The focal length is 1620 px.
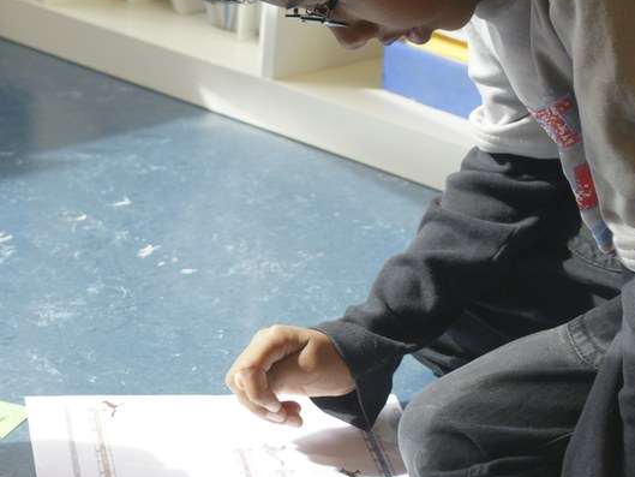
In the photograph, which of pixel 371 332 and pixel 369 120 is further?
pixel 369 120

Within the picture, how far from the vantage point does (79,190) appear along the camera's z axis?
1660 mm

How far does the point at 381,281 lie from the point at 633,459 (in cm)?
33

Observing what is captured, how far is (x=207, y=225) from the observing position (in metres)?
1.61

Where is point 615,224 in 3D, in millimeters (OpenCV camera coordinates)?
(179, -9, 1000)

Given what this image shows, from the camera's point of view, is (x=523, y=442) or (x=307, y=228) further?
(x=307, y=228)

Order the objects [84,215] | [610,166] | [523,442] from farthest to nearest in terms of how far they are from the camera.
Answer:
[84,215] > [523,442] > [610,166]

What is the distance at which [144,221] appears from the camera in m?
1.60

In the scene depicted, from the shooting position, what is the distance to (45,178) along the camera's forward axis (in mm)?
1684

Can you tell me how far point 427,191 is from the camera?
175cm

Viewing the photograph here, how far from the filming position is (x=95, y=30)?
6.66 ft

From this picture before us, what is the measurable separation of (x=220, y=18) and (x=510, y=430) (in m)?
1.05

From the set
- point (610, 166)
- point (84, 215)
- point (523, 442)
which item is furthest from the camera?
point (84, 215)

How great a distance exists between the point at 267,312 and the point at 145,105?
0.57 m

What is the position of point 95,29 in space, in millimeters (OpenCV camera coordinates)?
(-280, -264, 2031)

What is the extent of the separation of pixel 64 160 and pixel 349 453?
0.63 m

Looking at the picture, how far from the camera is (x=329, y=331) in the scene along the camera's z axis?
1.24 metres

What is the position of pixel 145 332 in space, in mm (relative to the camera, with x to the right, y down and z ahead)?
(-147, 80, 1383)

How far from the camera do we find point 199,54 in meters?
1.95

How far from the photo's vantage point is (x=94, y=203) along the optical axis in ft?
5.35

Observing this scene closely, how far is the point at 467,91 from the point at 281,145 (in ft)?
0.72

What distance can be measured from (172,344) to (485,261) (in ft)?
0.91
